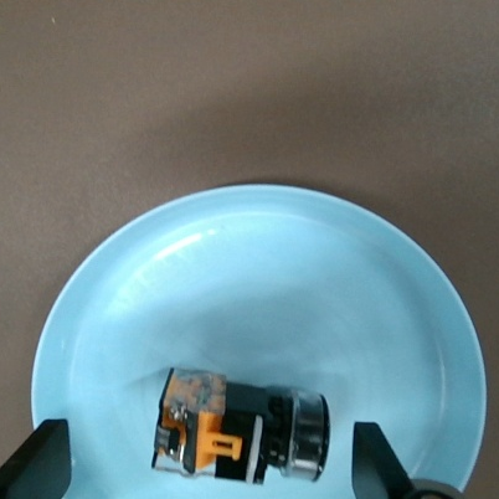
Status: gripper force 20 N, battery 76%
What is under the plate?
A brown surface
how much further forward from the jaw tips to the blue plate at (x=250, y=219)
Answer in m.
0.028 m
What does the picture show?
A small black and orange electrical part lies on a light blue plate on a brown surface, with dark gripper fingers at the bottom edge.
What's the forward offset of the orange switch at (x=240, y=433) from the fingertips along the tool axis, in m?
0.013 m
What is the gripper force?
20 N
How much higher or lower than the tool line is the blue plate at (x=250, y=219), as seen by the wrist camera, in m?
up: 0.078 m
